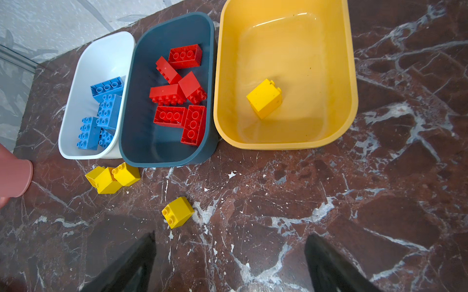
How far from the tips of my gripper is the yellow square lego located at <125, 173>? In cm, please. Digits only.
28.5
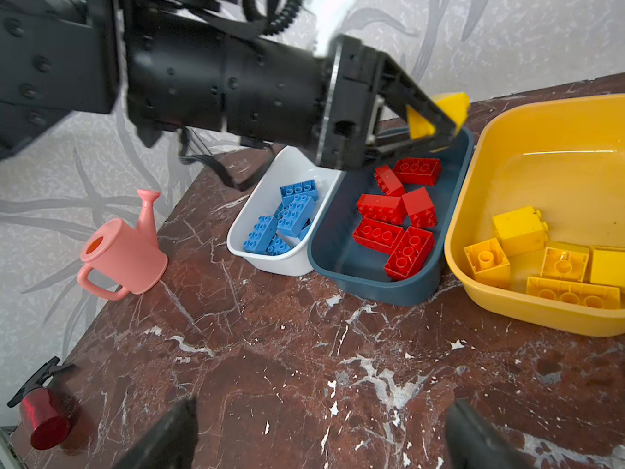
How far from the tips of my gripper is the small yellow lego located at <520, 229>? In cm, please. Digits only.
31.1
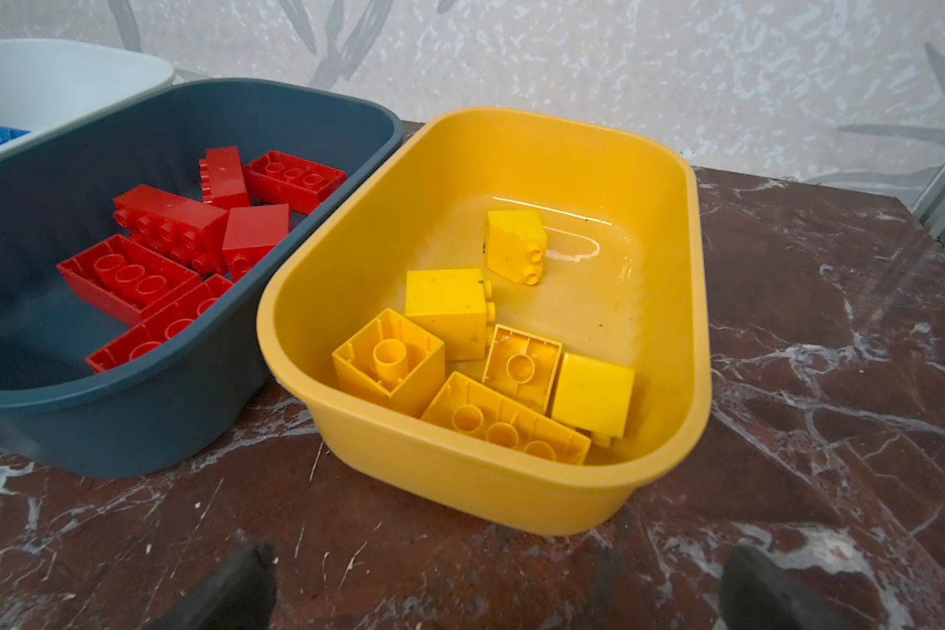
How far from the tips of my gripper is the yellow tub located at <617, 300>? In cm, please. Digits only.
20.6
